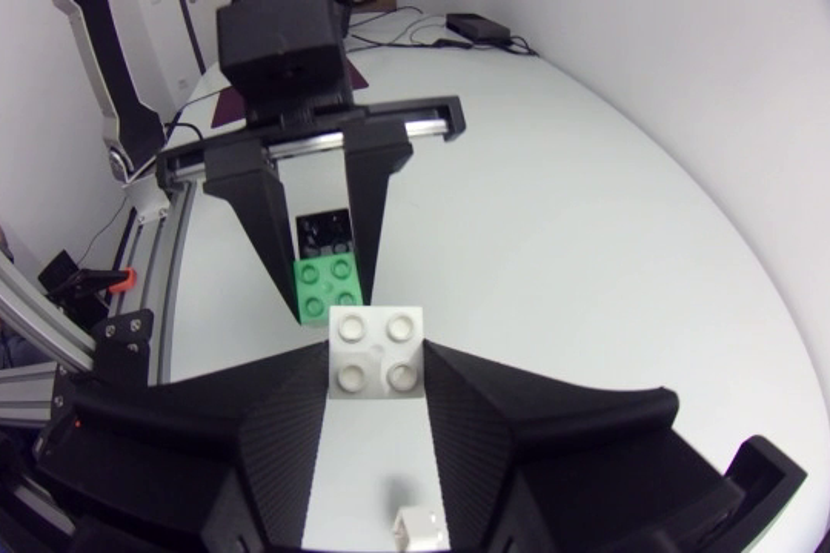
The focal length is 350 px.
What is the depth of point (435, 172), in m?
0.478
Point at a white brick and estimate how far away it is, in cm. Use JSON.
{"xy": [377, 349], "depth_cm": 11.3}
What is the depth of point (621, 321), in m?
0.308
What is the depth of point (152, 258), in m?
0.369
